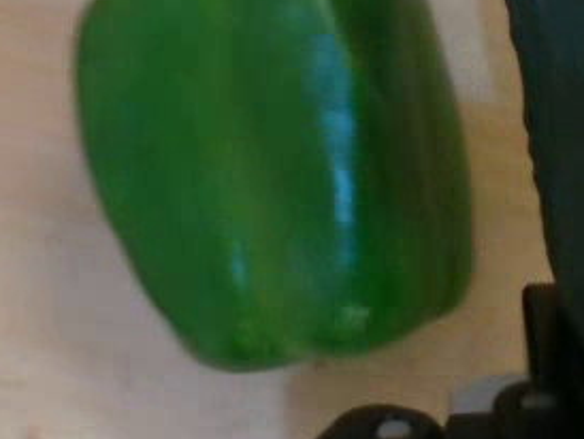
### What distance separates pixel [431, 344] from the camera in mm?
276 mm

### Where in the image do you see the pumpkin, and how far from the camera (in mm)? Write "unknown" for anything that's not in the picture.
unknown

### Point to a green bell pepper, then give the depth in mm. Write "unknown" for anything that's not in the picture.
[278, 180], 229 mm

